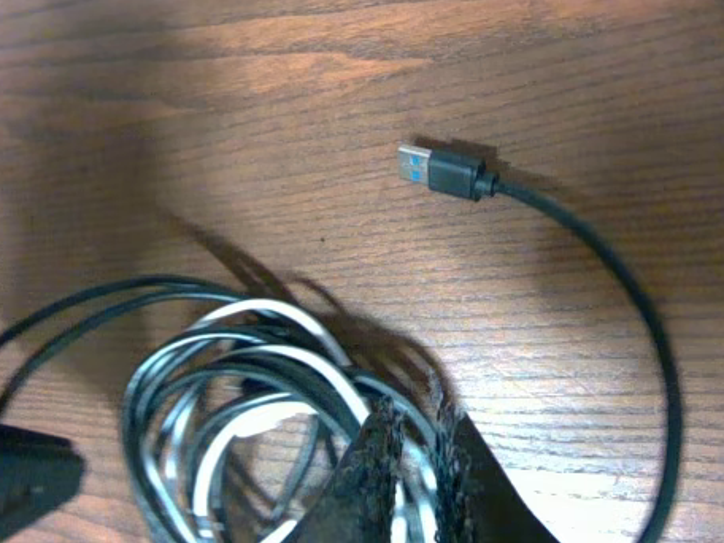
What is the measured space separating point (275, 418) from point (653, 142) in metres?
0.16

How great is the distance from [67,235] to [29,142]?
5.2cm

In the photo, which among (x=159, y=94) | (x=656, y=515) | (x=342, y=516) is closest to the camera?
(x=342, y=516)

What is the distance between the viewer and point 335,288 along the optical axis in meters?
0.19

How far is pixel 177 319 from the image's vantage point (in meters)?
0.22

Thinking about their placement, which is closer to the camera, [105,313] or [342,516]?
[342,516]

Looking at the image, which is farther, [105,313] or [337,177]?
[105,313]

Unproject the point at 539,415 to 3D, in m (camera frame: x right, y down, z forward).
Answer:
(0.057, 0.046, 0.161)

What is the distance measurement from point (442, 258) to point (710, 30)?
0.351ft

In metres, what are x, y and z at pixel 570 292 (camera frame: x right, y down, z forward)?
(0.066, 0.007, 0.159)

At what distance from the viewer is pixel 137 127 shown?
23.0cm

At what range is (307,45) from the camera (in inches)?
7.84

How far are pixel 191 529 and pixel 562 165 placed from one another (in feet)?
0.59

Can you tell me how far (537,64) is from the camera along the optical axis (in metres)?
0.17

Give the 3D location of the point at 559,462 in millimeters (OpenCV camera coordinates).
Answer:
(63, 61, 158)

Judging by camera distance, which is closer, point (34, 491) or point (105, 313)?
point (34, 491)

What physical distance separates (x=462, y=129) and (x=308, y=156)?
0.06m

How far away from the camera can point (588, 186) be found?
15.8 cm

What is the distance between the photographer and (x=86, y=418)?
235mm

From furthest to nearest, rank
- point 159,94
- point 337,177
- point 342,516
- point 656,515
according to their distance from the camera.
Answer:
point 159,94 → point 337,177 → point 656,515 → point 342,516

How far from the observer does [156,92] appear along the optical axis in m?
0.23

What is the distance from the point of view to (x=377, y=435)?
0.288ft
